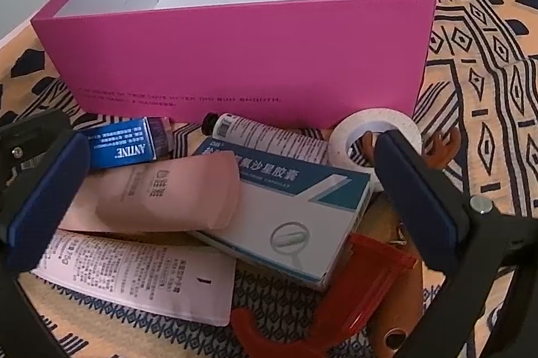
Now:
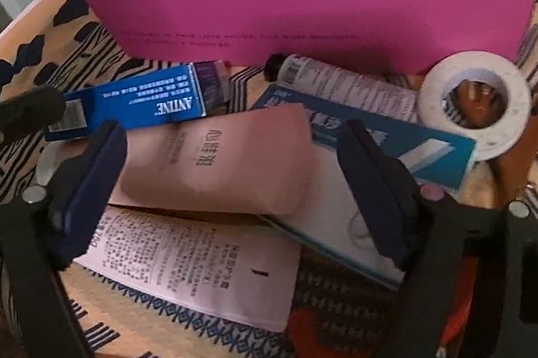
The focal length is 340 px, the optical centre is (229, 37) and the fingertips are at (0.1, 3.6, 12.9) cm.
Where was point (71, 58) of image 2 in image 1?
[29, 108]
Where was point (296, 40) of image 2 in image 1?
[228, 101]
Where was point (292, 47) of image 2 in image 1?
[225, 107]
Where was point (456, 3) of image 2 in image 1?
[358, 72]
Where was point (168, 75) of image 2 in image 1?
[126, 126]
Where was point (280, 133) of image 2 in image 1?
[215, 172]
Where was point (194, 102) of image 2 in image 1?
[147, 148]
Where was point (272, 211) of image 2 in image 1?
[210, 228]
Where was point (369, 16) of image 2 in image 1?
[287, 83]
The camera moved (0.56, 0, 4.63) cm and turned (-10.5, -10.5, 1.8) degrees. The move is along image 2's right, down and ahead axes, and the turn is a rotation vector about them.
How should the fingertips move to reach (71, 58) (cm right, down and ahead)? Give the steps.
Match in image 1: (29, 108)
Lens distortion: too large to triangulate
Depth by eye ~ 31.5 cm
Right of the camera ~ -15.9 cm
Down from the camera ~ 2.1 cm
Offset = (right, down, depth) - fingertips = (-15.9, 2.1, 31.5) - (0.1, 3.6, 12.9) = (-16.0, -1.5, 18.6) cm
If I closed now, would that point be between the fingertips? no
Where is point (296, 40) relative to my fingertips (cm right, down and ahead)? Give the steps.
Match in image 1: (228, 101)
Lens distortion: small
With the camera's turn undone = (228, 101) rotated by (10.5, 10.5, -1.8) degrees = (292, 37)
Shift in x = 292 - 296 = -4 px, too small to triangulate
Depth by eye ~ 19.1 cm
Right of the camera = (x - centre x) * depth / focal length = (296 - 229) * 19.1 / 340 = 3.8 cm
Down from the camera = (y - centre y) * depth / focal length = (40 - 37) * 19.1 / 340 = 0.2 cm
Offset = (right, down, depth) - fingertips = (3.8, 0.2, 19.1) - (0.1, 3.6, 12.9) = (3.7, -3.4, 6.2) cm
If I closed now, would that point be between the fingertips? no
